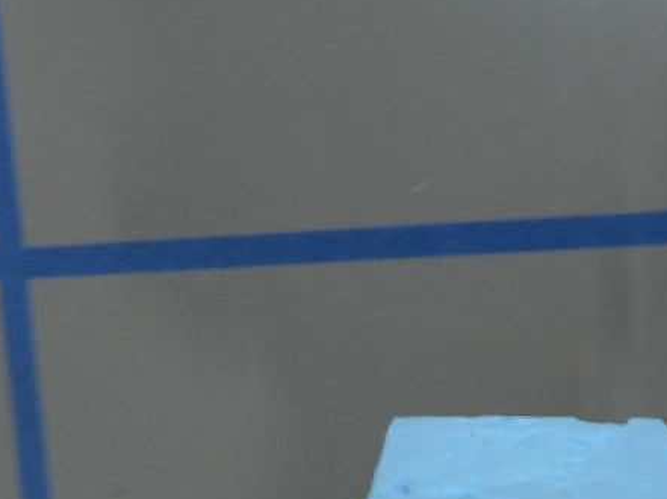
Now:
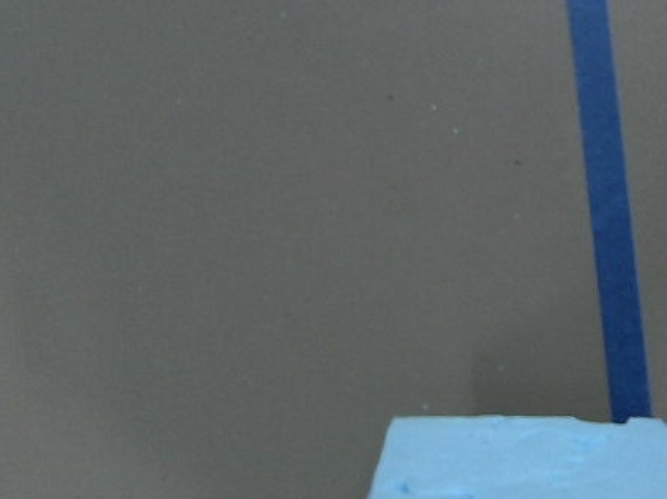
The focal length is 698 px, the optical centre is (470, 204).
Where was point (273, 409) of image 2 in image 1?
out of view
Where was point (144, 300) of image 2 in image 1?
out of view
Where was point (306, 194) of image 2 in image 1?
out of view
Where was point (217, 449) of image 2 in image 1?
out of view
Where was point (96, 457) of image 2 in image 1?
out of view
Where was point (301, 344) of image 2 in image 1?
out of view
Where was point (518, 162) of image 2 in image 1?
out of view
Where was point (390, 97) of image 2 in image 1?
out of view
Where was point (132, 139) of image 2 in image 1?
out of view
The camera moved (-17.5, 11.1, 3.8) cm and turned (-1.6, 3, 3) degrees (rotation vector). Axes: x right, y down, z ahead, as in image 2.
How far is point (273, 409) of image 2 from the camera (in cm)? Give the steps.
Same point in image 1: out of view, so can't triangulate
Depth ~ 17.6 cm
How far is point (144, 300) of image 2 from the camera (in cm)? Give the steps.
Same point in image 1: out of view, so can't triangulate
Depth ~ 17.6 cm
